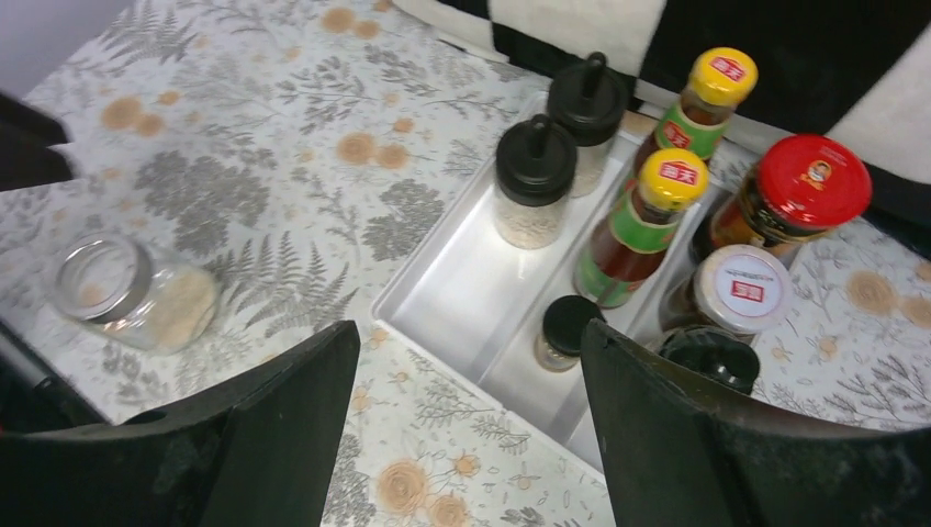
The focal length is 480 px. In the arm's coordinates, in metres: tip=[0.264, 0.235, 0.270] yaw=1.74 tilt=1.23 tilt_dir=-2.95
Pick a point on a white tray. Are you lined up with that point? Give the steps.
White tray: at (463, 301)
Going straight down, the gripper lands at: (490, 395)
Gap right in the picture ≈ -0.023 m
Gap up in the picture ≈ 0.085 m
Picture right, in the arm's axes = (cos(yaw), sin(yaw)) = (cos(1.74), sin(1.74)) = (-0.168, 0.986)
Picture up, in the arm's axes = (-sin(yaw), cos(yaw)) = (-0.986, -0.168)
Move = gap right * picture right + gap up * picture up = -0.023 * (-0.168, 0.986) + 0.085 * (-0.986, -0.168) = (-0.080, -0.037) m
Goal = tip + move = (0.264, 0.235) + (-0.080, -0.037) = (0.184, 0.198) m
Length of the move = sqrt((-0.080)^2 + (-0.037)^2) = 0.088 m
Lined up (within 0.02 m)? 0.088 >= 0.02, so no
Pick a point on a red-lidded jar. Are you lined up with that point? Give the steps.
Red-lidded jar: at (803, 194)
Going straight down, the gripper lands at: (490, 395)
Gap right in the picture ≈ 0.201 m
Gap up in the picture ≈ 0.109 m
Picture right, in the arm's axes = (cos(yaw), sin(yaw)) = (cos(1.74), sin(1.74)) = (-0.168, 0.986)
Picture up, in the arm's axes = (-sin(yaw), cos(yaw)) = (-0.986, -0.168)
Move = gap right * picture right + gap up * picture up = 0.201 * (-0.168, 0.986) + 0.109 * (-0.986, -0.168) = (-0.141, 0.180) m
Goal = tip + move = (0.264, 0.235) + (-0.141, 0.180) = (0.123, 0.415) m
Length of the move = sqrt((-0.141)^2 + 0.180^2) = 0.229 m
Lined up (within 0.02 m)? 0.229 >= 0.02, so no
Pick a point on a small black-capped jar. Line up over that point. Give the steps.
Small black-capped jar: at (573, 310)
Going straight down, the gripper lands at: (490, 395)
Gap right in the picture ≈ 0.057 m
Gap up in the picture ≈ 0.046 m
Picture right, in the arm's axes = (cos(yaw), sin(yaw)) = (cos(1.74), sin(1.74)) = (-0.168, 0.986)
Picture up, in the arm's axes = (-sin(yaw), cos(yaw)) = (-0.986, -0.168)
Move = gap right * picture right + gap up * picture up = 0.057 * (-0.168, 0.986) + 0.046 * (-0.986, -0.168) = (-0.055, 0.048) m
Goal = tip + move = (0.264, 0.235) + (-0.055, 0.048) = (0.209, 0.283) m
Length of the move = sqrt((-0.055)^2 + 0.048^2) = 0.073 m
Lined up before moving (within 0.02 m)? 0.073 >= 0.02, so no
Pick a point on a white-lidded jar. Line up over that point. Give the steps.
White-lidded jar: at (131, 291)
Going straight down, the gripper lands at: (490, 395)
Gap right in the picture ≈ -0.255 m
Gap up in the picture ≈ 0.069 m
Picture right, in the arm's axes = (cos(yaw), sin(yaw)) = (cos(1.74), sin(1.74)) = (-0.168, 0.986)
Picture up, in the arm's axes = (-sin(yaw), cos(yaw)) = (-0.986, -0.168)
Move = gap right * picture right + gap up * picture up = -0.255 * (-0.168, 0.986) + 0.069 * (-0.986, -0.168) = (-0.025, -0.263) m
Goal = tip + move = (0.264, 0.235) + (-0.025, -0.263) = (0.239, -0.028) m
Length of the move = sqrt((-0.025)^2 + (-0.263)^2) = 0.264 m
Lined up before moving (within 0.02 m)? 0.264 >= 0.02, so no
